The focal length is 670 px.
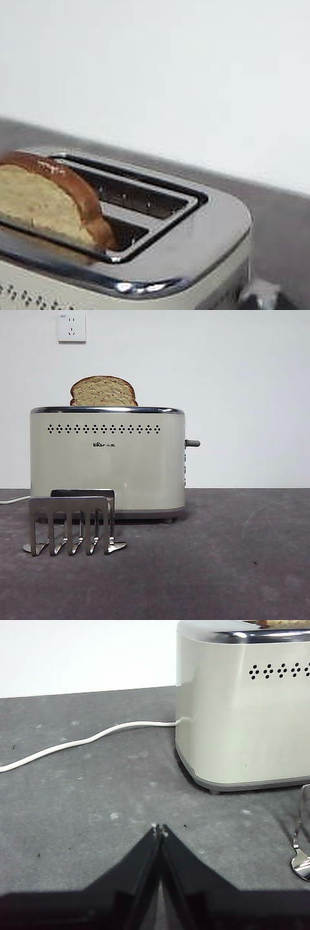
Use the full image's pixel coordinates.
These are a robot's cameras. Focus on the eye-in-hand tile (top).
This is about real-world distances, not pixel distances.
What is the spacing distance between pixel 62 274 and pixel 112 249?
4.1cm

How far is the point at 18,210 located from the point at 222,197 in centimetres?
15.2

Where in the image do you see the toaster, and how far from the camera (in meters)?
(82, 280), 0.452 meters

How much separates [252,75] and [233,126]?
0.084m

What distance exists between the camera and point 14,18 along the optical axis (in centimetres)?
107.3

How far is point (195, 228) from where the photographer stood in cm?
49.2

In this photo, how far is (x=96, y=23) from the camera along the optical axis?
3.253 ft

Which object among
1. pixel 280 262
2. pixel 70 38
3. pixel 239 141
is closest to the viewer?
pixel 280 262

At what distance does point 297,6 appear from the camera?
0.808m

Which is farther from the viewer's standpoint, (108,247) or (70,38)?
(70,38)

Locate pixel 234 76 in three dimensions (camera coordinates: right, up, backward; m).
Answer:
(0.105, 0.104, -0.896)

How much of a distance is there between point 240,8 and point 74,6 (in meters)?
0.265

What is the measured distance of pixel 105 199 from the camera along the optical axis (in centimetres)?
54.7

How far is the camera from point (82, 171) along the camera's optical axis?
58.4 centimetres

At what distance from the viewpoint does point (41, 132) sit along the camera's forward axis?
3.731 ft

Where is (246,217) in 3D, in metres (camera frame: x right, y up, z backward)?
(0.069, -0.048, -0.509)

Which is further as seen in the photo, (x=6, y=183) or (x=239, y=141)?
(x=239, y=141)

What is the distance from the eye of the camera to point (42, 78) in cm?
109.3
